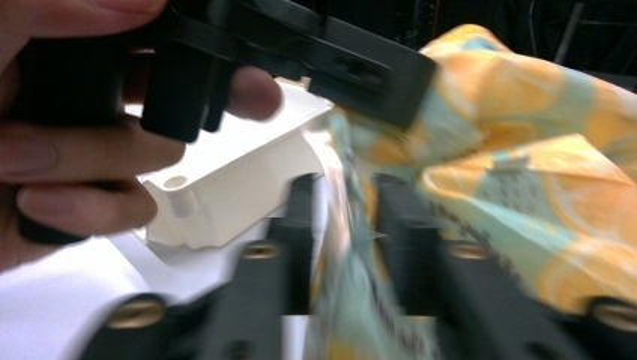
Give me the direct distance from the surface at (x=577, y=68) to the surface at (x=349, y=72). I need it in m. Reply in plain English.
The Euclidean distance from the surface at (x=577, y=68) to the surface at (x=349, y=72) measures 1.786 meters.
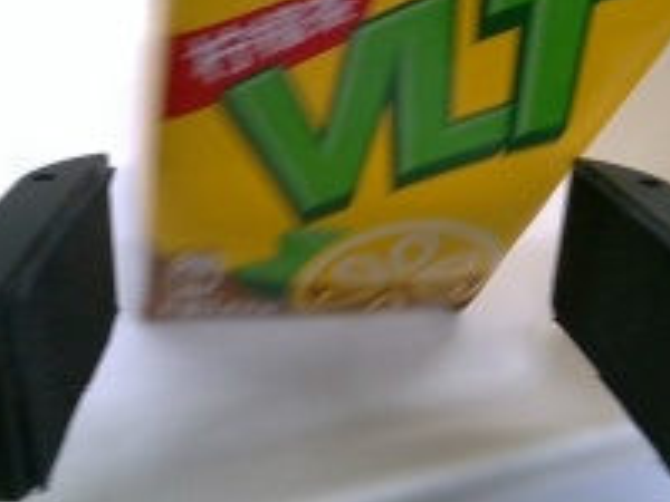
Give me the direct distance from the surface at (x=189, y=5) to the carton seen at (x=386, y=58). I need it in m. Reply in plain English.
The Euclidean distance from the surface at (x=189, y=5) to the carton seen at (x=386, y=58) measures 0.022 meters.
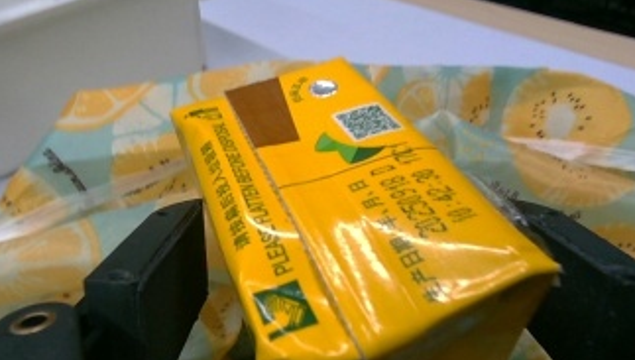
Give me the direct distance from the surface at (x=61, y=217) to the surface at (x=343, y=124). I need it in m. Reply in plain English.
The Euclidean distance from the surface at (x=61, y=217) to the surface at (x=343, y=124) measures 0.090 meters.
